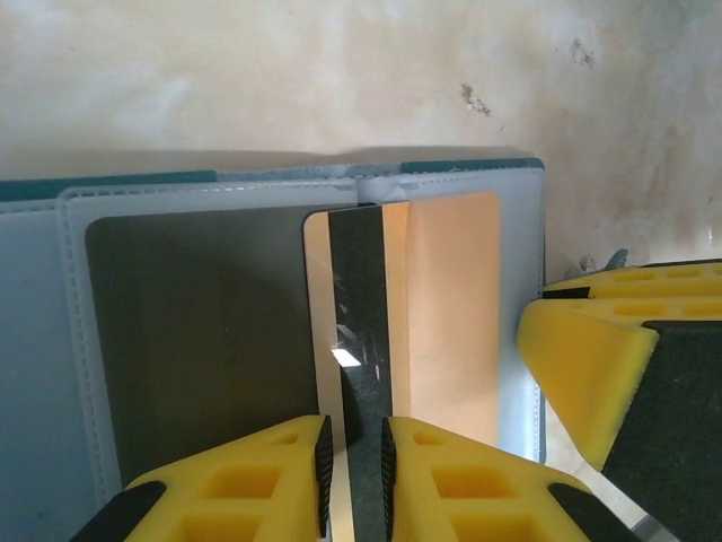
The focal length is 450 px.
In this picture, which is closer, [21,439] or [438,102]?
[21,439]

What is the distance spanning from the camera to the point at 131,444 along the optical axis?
0.076 metres

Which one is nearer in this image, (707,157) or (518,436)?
(518,436)

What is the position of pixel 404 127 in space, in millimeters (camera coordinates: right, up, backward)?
(12, 36, -107)

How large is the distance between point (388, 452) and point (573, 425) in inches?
1.96

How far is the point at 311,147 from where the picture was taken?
94 millimetres

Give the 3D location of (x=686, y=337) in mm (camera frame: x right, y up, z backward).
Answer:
(65, -12, -85)

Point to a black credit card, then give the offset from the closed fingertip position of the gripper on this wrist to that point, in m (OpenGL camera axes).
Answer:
[192,328], offset (-0.029, 0.025, 0.015)

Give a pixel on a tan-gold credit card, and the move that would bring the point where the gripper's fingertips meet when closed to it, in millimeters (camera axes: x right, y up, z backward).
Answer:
(451, 305), offset (24, 27, -19)

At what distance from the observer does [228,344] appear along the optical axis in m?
0.082

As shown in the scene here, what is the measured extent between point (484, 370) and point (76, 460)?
0.097 meters

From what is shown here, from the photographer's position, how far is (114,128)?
73 millimetres

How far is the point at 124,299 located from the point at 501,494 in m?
0.067

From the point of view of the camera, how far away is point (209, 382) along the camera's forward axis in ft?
0.267

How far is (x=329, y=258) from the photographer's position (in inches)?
3.54

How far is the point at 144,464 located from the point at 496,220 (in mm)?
98

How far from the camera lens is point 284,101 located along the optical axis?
0.293 feet

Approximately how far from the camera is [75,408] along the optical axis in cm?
7.1

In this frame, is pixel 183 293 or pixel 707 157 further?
pixel 707 157
